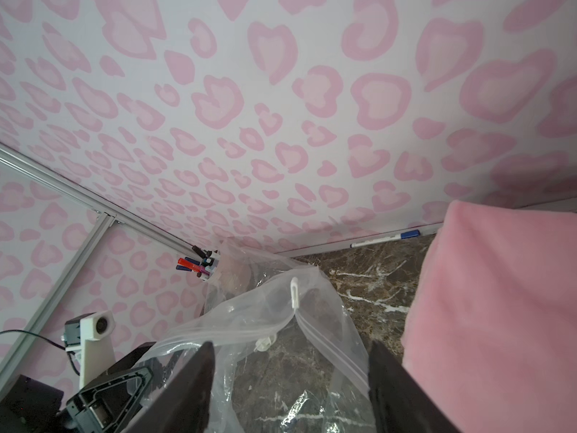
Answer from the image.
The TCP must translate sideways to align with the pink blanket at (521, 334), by eight inches to the right.
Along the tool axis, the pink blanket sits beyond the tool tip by three inches.
